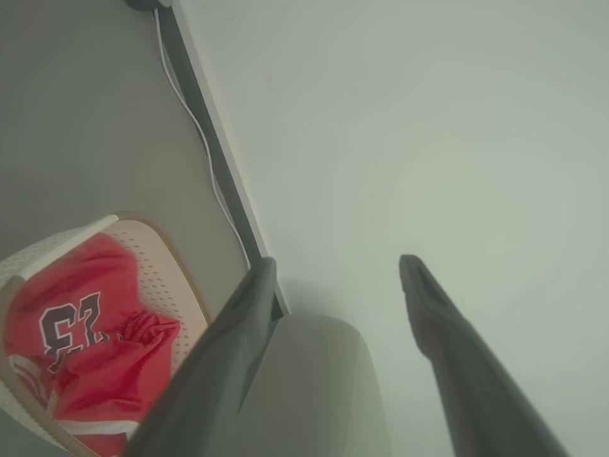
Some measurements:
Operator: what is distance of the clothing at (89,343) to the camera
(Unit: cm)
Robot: About 40.4 centimeters
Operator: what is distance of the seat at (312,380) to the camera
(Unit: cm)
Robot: About 66.0 centimeters
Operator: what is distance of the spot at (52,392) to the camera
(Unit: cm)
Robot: About 36.9 centimeters
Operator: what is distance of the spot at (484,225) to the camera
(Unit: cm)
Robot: About 69.9 centimeters
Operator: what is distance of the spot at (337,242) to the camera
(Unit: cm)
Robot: About 84.8 centimeters
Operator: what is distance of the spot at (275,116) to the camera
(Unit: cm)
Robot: About 73.4 centimeters
